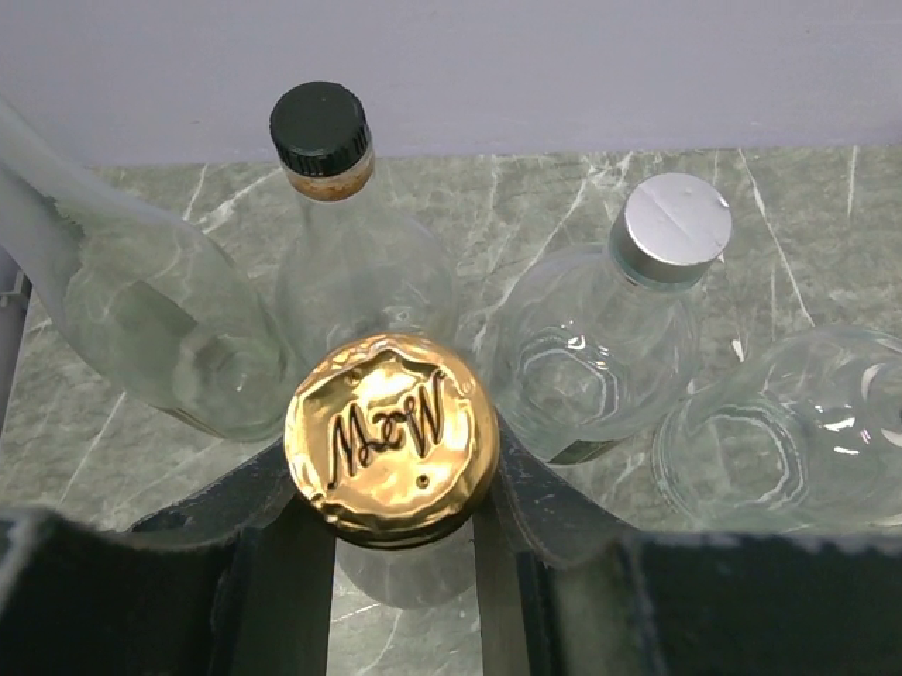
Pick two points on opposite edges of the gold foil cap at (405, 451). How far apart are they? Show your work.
True span ≈ 3.7 cm
Edge pixels: (319, 365), (468, 514)
Span in pixels = √((468 - 319)² + (514 - 365)²) = 211 px
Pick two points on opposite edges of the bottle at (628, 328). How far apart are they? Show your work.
True span ≈ 8.5 cm
Edge pixels: (567, 248), (679, 395)
Span in pixels = √((679 - 567)² + (395 - 248)²) = 185 px
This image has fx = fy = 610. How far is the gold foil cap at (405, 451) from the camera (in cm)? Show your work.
Depth = focal length · true span / span in pixels = 610 · 3.7 / 211 = 10.7 cm
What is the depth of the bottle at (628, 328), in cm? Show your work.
Depth = focal length · true span / span in pixels = 610 · 8.5 / 185 = 28.0 cm
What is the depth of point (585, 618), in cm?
4.5
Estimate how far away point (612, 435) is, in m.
0.29
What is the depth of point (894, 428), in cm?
24.6
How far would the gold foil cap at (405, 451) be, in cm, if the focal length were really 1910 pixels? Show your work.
Depth = focal length · true span / span in pixels = 1910 · 3.7 / 211 = 33.5 cm
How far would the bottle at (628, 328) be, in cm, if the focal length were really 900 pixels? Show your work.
Depth = focal length · true span / span in pixels = 900 · 8.5 / 185 = 41.4 cm
